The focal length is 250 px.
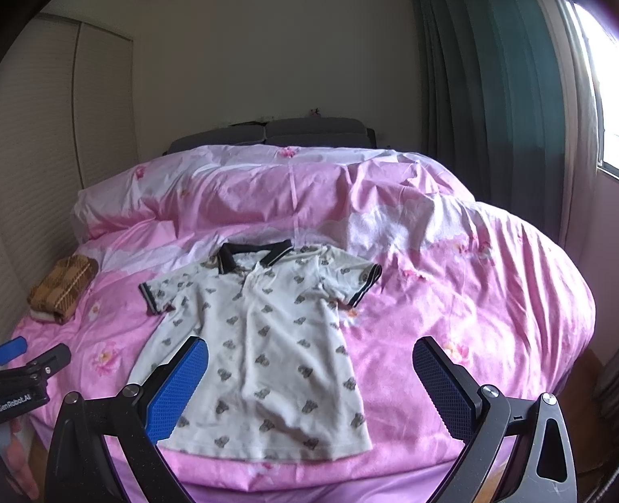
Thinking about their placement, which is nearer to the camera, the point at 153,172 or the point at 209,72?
the point at 153,172

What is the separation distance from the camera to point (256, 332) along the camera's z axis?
1.261 feet

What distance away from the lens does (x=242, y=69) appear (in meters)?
1.85

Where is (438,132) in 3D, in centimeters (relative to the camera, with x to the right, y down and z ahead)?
(115.7, -108.4, 182.3)

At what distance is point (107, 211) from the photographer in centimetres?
69.1

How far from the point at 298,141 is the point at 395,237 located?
159.6cm

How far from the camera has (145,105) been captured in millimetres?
1825

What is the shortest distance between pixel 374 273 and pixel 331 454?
1.161 ft

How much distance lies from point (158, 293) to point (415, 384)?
52.1cm

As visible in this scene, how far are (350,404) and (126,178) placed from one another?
3.333ft

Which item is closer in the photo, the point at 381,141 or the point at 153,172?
the point at 153,172

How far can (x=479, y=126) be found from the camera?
1.37 meters

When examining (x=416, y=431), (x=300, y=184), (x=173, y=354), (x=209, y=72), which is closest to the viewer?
(x=416, y=431)

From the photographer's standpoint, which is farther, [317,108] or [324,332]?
[317,108]

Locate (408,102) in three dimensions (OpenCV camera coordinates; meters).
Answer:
(1.037, -1.580, 2.118)

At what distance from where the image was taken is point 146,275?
0.53 meters

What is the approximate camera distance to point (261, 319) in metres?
0.41

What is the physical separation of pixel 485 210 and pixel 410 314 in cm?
39.3

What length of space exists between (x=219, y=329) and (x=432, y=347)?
14.48 inches

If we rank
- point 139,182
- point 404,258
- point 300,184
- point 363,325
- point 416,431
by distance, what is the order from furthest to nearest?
point 139,182
point 300,184
point 404,258
point 363,325
point 416,431

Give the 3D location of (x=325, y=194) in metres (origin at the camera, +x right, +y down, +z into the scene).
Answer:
(0.042, -0.148, 0.630)

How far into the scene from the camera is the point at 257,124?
197.2cm

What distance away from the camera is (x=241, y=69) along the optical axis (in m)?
1.85
